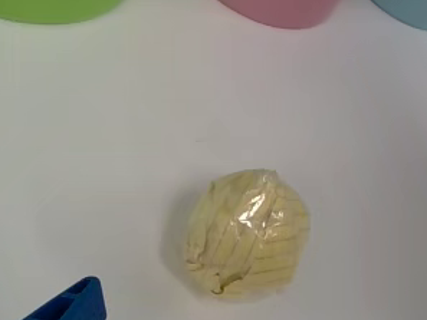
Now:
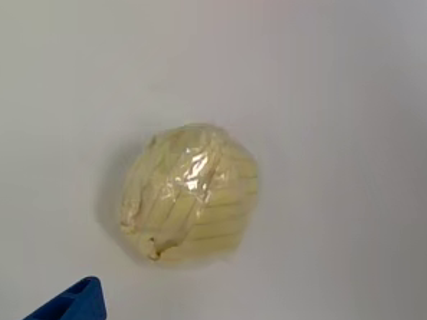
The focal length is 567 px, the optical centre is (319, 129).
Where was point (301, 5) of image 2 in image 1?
[325, 58]
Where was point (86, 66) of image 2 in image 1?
[144, 124]
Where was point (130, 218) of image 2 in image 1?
[196, 256]
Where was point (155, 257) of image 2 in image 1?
[219, 291]
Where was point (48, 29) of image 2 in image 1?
[109, 92]
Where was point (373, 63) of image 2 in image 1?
[394, 107]
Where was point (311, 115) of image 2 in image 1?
[343, 158]
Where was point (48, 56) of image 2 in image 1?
[111, 117]
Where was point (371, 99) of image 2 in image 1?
[396, 140]
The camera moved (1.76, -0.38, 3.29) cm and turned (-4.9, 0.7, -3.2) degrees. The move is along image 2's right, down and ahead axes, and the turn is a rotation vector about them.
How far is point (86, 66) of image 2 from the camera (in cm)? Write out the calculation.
Same point in image 1: (144, 124)
Lens distortion: small
Corrected for the turn = (144, 124) rotated by (4.9, -0.7, 3.2) degrees = (137, 65)
Shift in x = 137 - 86 = 51 px
Pixels from centre = 137 - 319 = -182 px
Depth = (focal length · move right - pixels from centre · move ahead) / shift = (567 · 1.76 - (-182) · 3.29) / 51 = (997.92 - (-598.78)) / 51 = 1596.7 / 51 = 31.3 cm
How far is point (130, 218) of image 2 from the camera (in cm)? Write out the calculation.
Same point in image 1: (196, 256)
Lens distortion: small
Corrected for the turn = (196, 256) rotated by (4.9, -0.7, 3.2) degrees = (185, 199)
Shift in x = 185 - 130 = 55 px
Pixels from centre = 185 - 319 = -134 px
Depth = (focal length · move right - pixels from centre · move ahead) / shift = (567 · 1.76 - (-134) · 3.29) / 55 = (997.92 - (-440.86)) / 55 = 1438.78 / 55 = 26.2 cm
